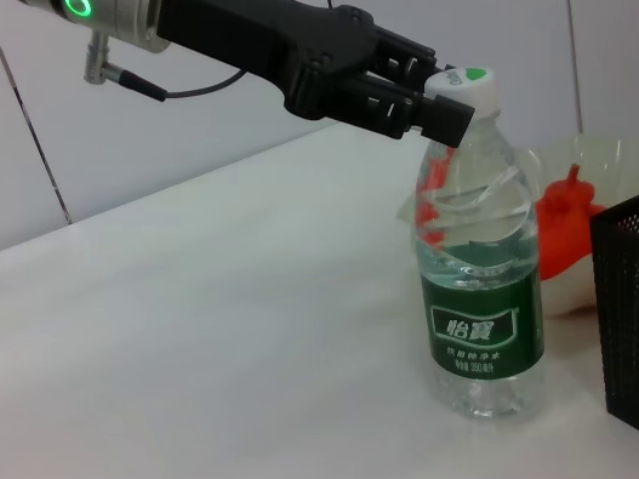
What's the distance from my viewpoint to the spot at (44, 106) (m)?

about 0.84 m

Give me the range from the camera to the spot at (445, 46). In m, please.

about 0.79 m

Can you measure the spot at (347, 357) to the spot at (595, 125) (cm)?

about 33 cm

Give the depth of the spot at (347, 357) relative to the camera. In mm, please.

about 486 mm

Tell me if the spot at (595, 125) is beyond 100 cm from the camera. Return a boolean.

false

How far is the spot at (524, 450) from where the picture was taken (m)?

about 0.37 m

